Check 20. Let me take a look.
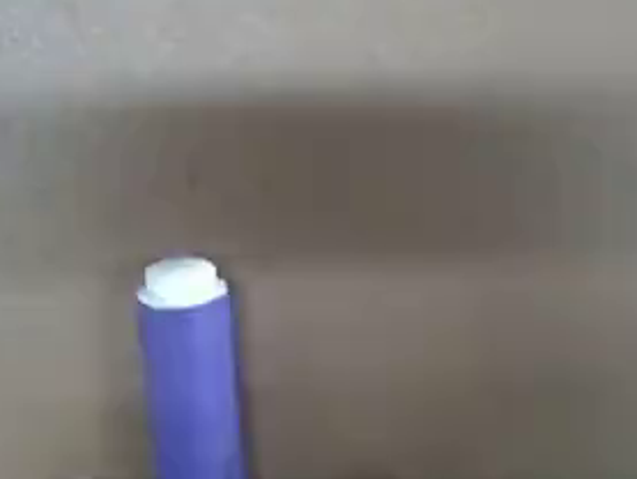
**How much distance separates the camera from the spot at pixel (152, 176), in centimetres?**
15.2 centimeters

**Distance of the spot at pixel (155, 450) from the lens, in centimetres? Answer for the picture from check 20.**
15.5 centimeters

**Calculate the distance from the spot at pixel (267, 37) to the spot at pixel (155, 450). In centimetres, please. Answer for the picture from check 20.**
7.4 centimeters

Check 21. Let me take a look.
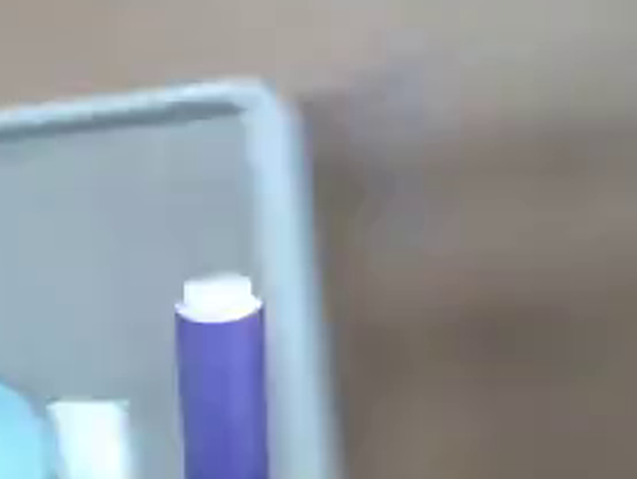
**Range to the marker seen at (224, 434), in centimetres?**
13.3 centimeters

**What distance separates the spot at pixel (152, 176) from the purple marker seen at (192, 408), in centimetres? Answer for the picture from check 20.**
4.0 centimeters

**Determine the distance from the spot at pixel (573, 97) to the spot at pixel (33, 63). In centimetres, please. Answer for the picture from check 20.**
9.1 centimeters

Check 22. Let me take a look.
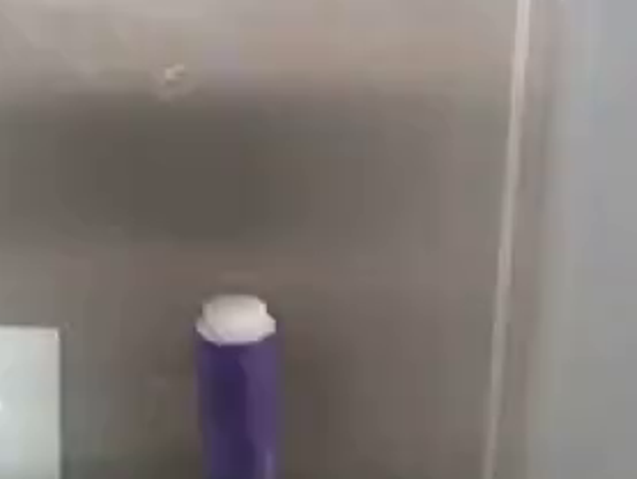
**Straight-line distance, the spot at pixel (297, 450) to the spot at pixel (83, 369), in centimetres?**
4.7 centimeters

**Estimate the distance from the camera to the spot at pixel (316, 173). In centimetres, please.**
17.4 centimeters

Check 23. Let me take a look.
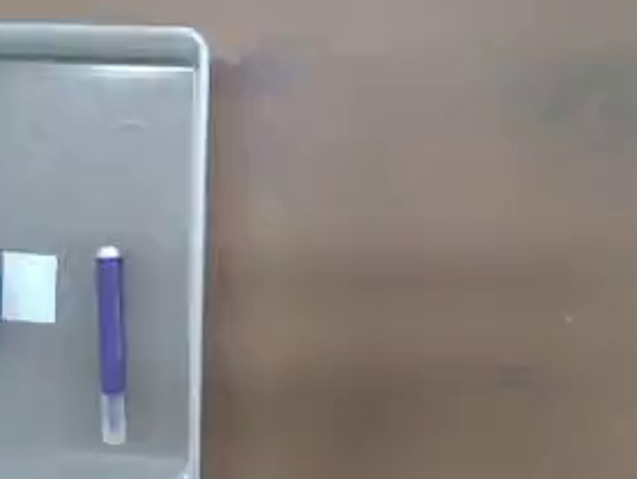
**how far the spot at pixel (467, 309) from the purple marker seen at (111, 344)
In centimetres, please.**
23.9 centimeters

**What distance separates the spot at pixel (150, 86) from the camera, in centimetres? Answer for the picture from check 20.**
14.9 centimeters

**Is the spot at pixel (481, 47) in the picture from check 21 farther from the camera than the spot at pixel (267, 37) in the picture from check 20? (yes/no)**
yes

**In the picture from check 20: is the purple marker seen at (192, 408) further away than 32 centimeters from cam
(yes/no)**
no

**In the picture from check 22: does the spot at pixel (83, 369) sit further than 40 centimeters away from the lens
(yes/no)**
no

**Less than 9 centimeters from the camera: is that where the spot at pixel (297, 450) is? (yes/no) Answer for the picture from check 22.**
no

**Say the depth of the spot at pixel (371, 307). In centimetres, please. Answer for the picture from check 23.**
59.6 centimeters

